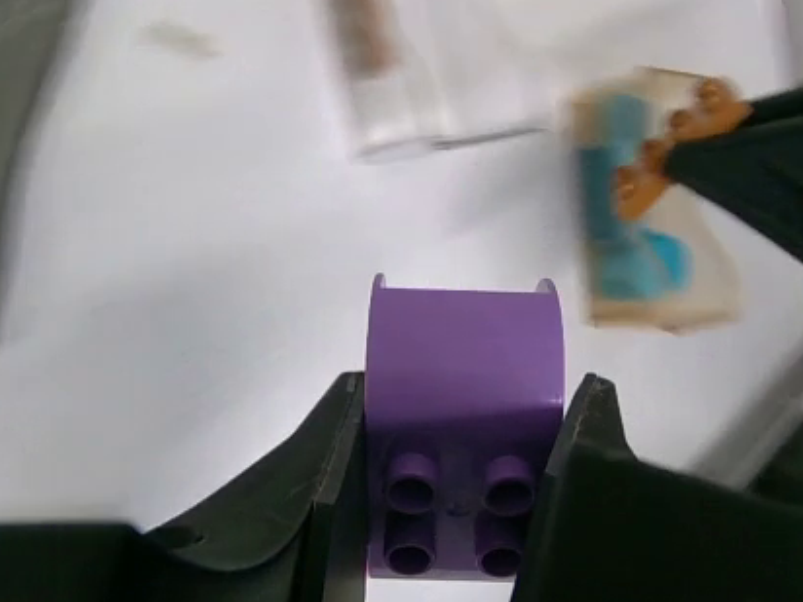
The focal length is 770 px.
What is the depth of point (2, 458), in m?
0.29
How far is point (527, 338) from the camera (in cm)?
12.5
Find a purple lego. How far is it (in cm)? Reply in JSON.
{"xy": [466, 365], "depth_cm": 12.2}
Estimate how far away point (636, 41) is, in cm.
55.1
